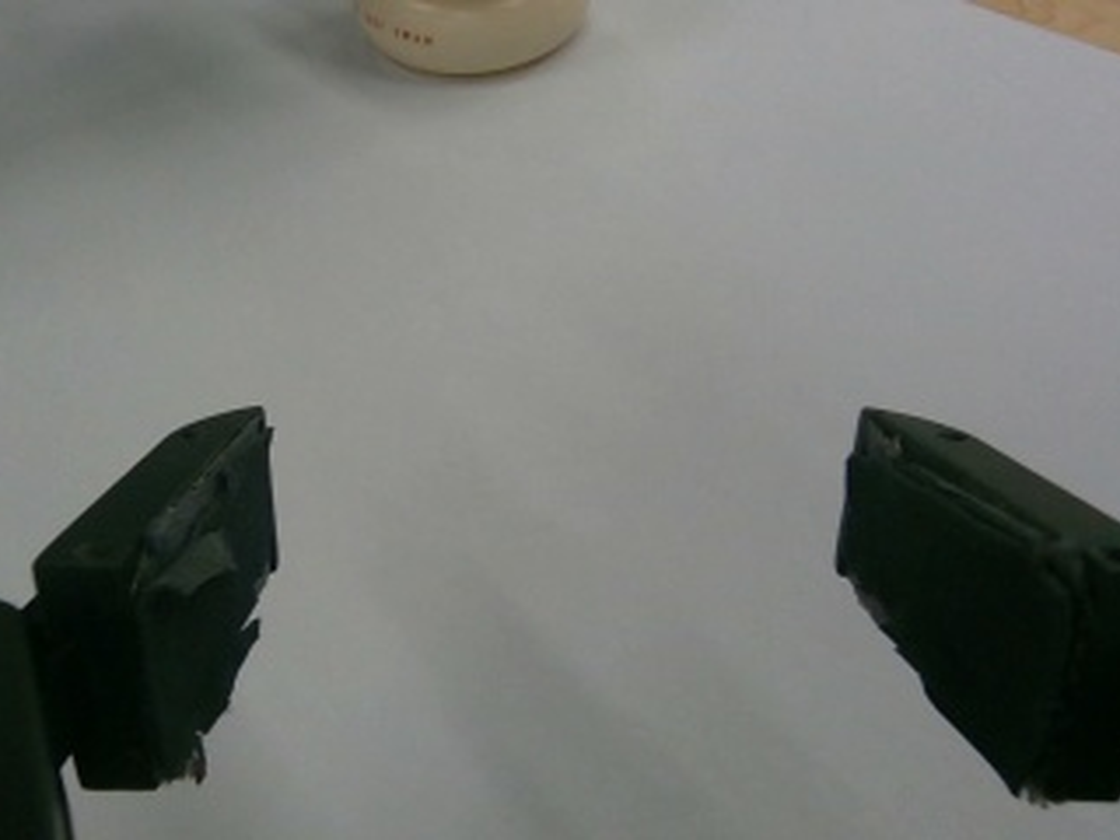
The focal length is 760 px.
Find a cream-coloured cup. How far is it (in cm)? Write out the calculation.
Pixel: (474, 36)
Edge pixels: (369, 38), (575, 38)
Span in the image = 575 - 369 = 206 px
True span ≈ 8.7 cm
Distance from the camera = focal length * true span / span in the image = 760 * 8.7 / 206 = 32.1 cm
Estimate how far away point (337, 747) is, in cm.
16.4
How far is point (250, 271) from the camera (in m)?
0.26
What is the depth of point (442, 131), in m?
0.30
